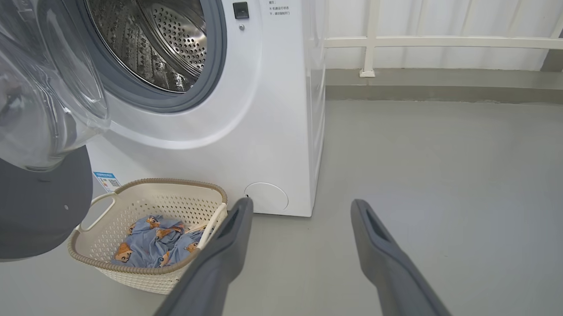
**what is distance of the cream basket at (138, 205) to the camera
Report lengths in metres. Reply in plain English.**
That's 0.609 m.

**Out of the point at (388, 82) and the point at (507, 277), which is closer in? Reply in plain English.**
I'd say the point at (507, 277).

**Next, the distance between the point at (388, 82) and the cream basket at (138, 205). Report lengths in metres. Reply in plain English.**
I'd say 1.075 m.

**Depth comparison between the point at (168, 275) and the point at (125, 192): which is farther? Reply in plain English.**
The point at (125, 192) is more distant.

